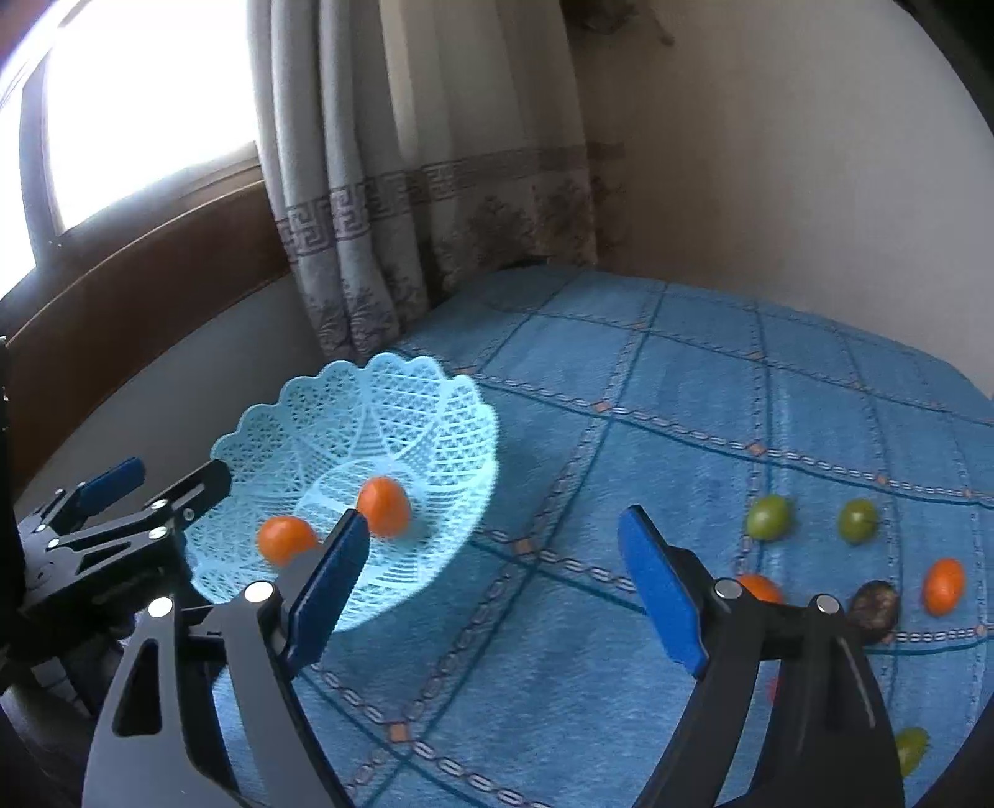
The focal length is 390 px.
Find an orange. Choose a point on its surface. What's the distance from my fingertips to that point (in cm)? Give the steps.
Where the fingertips would meet: at (498, 514), depth ≈ 12.9 cm
Orange: at (384, 506), depth ≈ 21.0 cm
Forward = object depth − fingertip depth = 21.0 − 12.9 = 8.1 cm
Right of the fingertips ≈ -6.4 cm
Down from the fingertips ≈ 2.0 cm
Straight-line distance = √(forward² + right² + down²) = √(8.1² + (-6.4)² + 2.0²) = 10.5 cm
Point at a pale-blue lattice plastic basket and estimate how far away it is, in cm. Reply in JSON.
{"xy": [302, 455], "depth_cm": 27.7}
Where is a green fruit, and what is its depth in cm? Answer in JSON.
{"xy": [768, 520], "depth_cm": 17.7}
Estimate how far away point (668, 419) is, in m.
0.27
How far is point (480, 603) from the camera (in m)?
0.19
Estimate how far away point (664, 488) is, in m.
0.23
